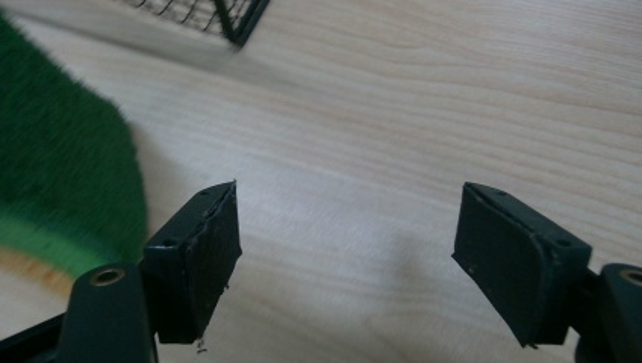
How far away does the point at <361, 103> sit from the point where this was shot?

approximately 155 mm

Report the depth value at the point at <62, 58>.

approximately 165 mm

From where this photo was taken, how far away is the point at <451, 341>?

approximately 119 mm

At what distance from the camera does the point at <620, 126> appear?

approximately 151 mm

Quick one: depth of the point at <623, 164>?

approximately 144 mm

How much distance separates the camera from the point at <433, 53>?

approximately 165 mm

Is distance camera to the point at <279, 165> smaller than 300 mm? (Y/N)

Y

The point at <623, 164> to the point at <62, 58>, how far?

approximately 270 mm

